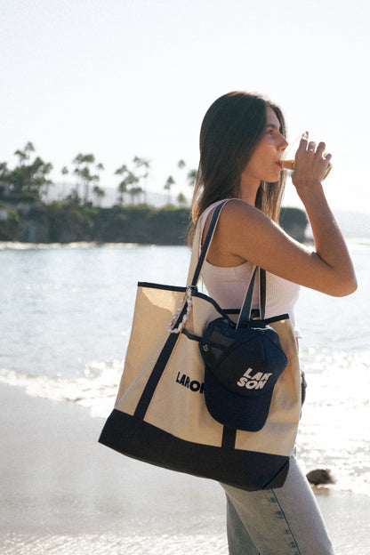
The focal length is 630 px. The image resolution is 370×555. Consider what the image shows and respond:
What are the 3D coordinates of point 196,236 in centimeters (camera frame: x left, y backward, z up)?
(-3, -152, 10)

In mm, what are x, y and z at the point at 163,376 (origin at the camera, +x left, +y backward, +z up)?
(50, -1463, -229)

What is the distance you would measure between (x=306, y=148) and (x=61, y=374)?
296 inches

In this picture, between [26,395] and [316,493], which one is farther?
[26,395]

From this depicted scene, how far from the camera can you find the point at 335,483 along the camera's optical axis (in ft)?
13.1

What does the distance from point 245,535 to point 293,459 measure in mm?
392

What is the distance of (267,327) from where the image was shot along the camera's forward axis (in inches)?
55.4

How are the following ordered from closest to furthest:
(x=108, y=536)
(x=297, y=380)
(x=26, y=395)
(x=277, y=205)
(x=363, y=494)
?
(x=297, y=380)
(x=277, y=205)
(x=108, y=536)
(x=363, y=494)
(x=26, y=395)

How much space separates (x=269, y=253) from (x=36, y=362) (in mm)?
8511

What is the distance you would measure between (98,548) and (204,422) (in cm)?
182

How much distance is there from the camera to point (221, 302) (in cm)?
158

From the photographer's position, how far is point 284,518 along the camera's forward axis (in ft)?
4.87

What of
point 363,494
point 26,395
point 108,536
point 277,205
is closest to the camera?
point 277,205

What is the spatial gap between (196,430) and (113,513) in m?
2.19

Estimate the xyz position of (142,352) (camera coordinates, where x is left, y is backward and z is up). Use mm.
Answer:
(101, -1511, -179)

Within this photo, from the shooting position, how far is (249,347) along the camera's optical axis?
4.46 ft

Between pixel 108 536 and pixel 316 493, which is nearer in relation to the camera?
pixel 108 536

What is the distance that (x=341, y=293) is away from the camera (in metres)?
1.49

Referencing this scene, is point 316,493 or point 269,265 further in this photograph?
point 316,493

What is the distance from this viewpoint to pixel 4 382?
730cm

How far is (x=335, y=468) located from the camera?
4375 millimetres

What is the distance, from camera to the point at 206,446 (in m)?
1.42

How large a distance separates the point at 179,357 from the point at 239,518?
0.61 meters
